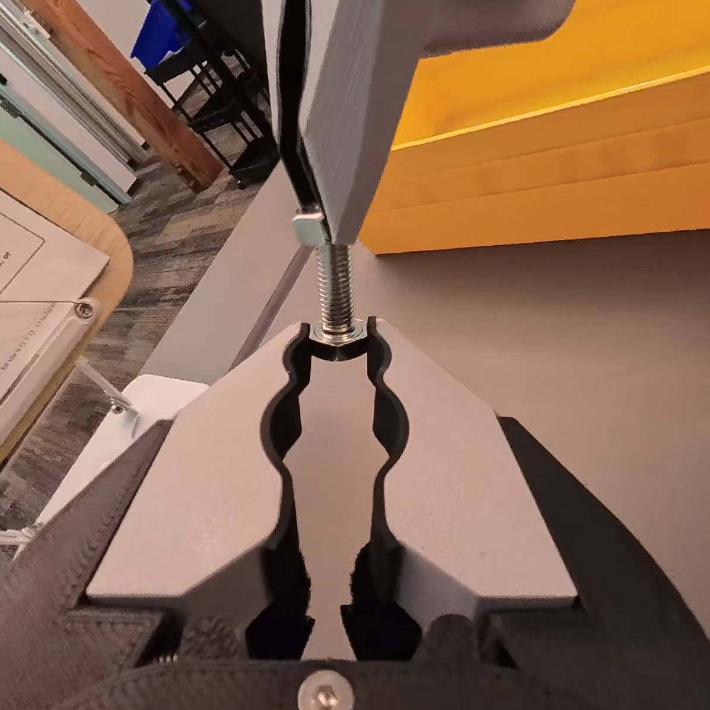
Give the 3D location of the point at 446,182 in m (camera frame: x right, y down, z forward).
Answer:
(0.058, -0.109, 0.309)

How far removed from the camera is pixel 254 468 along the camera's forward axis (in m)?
0.08

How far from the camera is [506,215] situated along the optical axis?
31.9 centimetres

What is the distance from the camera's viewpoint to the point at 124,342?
2388 millimetres

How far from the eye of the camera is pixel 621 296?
0.912 ft

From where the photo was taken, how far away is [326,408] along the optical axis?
34.8cm

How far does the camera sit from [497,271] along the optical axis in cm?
34.0

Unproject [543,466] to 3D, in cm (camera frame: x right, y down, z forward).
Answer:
(3.3, 2.0, 8.4)

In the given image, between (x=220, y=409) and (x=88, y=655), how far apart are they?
0.05 metres

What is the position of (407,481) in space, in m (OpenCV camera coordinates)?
(0.009, 0.022, 0.081)

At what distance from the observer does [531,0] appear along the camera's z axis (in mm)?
100

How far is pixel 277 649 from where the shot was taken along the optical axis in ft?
0.83

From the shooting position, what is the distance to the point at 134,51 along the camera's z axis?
213.8 centimetres
